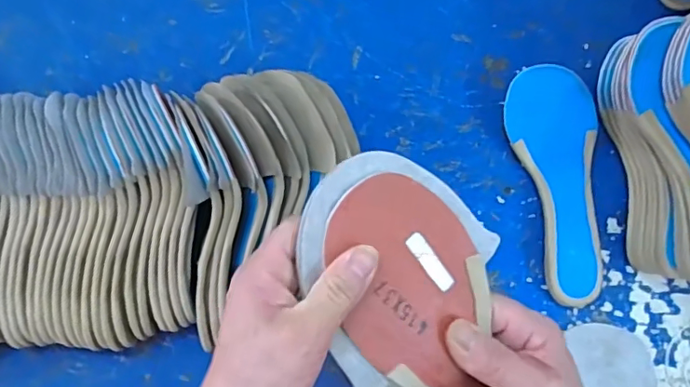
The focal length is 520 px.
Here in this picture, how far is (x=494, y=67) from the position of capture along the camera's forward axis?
55.7 centimetres

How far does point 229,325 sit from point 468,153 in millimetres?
355

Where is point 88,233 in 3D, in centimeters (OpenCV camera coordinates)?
(-23.2, 3.5, 47.5)

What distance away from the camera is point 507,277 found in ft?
1.722

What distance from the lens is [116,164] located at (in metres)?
0.461

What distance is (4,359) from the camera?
52.1 centimetres

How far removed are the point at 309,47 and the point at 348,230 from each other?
335 mm

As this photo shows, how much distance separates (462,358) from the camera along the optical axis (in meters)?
0.283

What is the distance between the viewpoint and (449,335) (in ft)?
0.935

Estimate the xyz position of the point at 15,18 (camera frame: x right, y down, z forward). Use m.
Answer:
(-0.371, -0.198, 0.574)

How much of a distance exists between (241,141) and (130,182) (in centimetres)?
10.5

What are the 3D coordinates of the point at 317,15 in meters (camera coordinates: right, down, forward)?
(-0.031, -0.198, 0.568)

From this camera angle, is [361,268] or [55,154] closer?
[361,268]

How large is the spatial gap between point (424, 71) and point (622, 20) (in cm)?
22.2

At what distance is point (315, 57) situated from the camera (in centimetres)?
56.2

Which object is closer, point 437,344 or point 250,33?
point 437,344

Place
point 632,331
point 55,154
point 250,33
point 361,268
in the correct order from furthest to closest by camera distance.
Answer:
point 250,33 → point 632,331 → point 55,154 → point 361,268

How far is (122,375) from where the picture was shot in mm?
523

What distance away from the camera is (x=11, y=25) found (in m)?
0.573

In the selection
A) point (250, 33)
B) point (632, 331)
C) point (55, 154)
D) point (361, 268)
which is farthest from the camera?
point (250, 33)

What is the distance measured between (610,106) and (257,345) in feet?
1.438

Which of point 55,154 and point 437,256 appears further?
point 55,154

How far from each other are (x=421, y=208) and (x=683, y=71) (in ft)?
0.987
